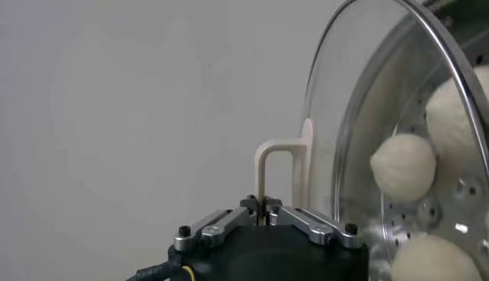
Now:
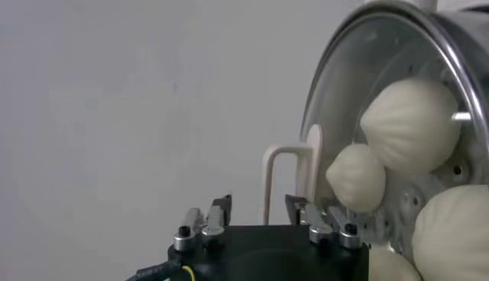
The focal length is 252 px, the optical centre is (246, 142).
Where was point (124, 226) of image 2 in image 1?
[148, 201]
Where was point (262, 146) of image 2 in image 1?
[292, 135]
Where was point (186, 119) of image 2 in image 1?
[220, 101]
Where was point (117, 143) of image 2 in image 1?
[150, 119]
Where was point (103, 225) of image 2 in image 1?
[128, 198]
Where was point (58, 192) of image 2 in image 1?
[88, 161]
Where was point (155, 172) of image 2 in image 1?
[184, 150]
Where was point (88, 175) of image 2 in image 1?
[118, 147]
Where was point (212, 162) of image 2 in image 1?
[240, 146]
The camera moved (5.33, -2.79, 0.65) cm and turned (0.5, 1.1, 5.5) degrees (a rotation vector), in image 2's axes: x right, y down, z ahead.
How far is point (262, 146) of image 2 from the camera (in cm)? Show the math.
Same point in image 1: (292, 135)
Lens distortion: small
Without the rotation = (292, 135) rotated by (-0.5, -1.1, -5.5) degrees = (286, 133)
Disparity in x = 286 - 262 = 24 px
Pixels from centre = 286 - 246 = 40 px
Depth = (focal length · move right - pixels from centre · move ahead) / disparity = (252 · 5.33 - 40 · 0.65) / 24 = (1343.16 - 26) / 24 = 1317.16 / 24 = 54.9 cm
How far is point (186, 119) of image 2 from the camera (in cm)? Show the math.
Same point in image 1: (220, 101)
Lens distortion: small
Without the rotation = (220, 101) rotated by (-0.5, -1.1, -5.5) degrees = (211, 106)
Disparity in x = 211 - 186 = 25 px
Pixels from centre = 211 - 246 = -35 px
Depth = (focal length · move right - pixels from centre · move ahead) / disparity = (252 · 5.33 - (-35) · 0.65) / 25 = (1343.16 - (-22.75)) / 25 = 1365.91 / 25 = 54.6 cm
